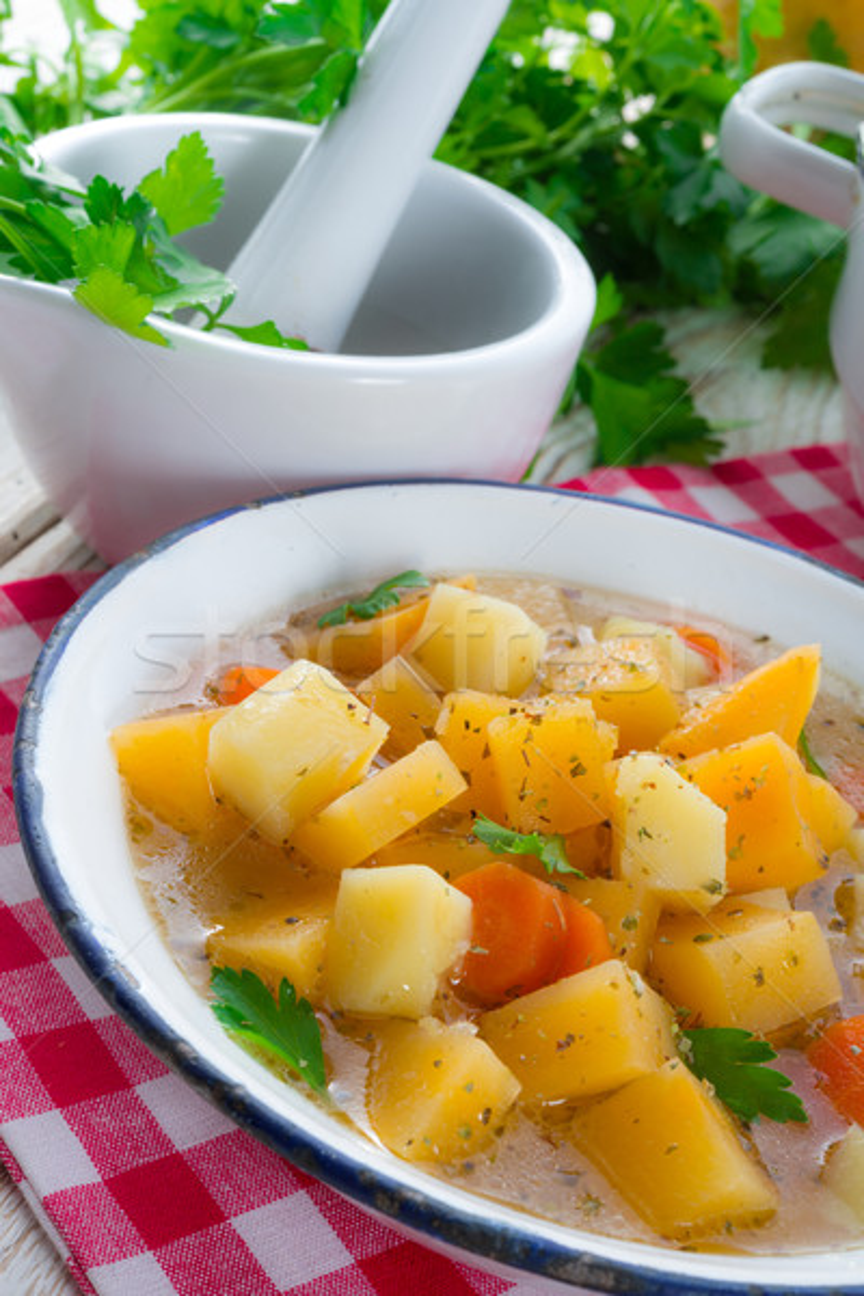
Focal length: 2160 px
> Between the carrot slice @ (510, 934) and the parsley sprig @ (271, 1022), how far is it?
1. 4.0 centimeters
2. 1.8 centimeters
1. 4.0 centimeters
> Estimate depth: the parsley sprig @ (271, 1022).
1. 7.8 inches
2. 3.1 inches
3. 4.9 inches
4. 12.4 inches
4. 12.4 inches
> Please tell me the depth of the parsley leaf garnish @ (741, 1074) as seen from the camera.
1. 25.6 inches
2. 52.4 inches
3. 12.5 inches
3. 12.5 inches
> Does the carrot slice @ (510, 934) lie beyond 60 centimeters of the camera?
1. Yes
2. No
2. No
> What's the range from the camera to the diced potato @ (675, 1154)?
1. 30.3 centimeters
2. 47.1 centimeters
1. 30.3 centimeters
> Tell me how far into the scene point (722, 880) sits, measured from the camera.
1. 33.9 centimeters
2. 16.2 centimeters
1. 33.9 centimeters
